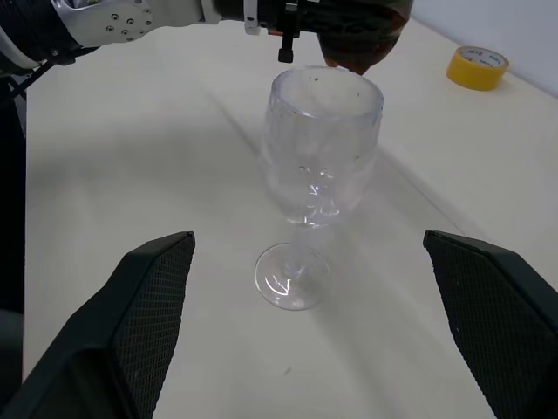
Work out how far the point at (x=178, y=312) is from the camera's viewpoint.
Roughly 8.8 cm.
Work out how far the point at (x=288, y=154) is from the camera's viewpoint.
Roughly 18.5 cm.
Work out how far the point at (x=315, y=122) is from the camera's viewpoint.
Roughly 17.0 cm.
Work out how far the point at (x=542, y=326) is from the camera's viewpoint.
Roughly 6.0 cm.
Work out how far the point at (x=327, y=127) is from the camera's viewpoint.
Roughly 17.1 cm.
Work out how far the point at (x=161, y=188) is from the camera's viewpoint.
Roughly 35.8 cm.
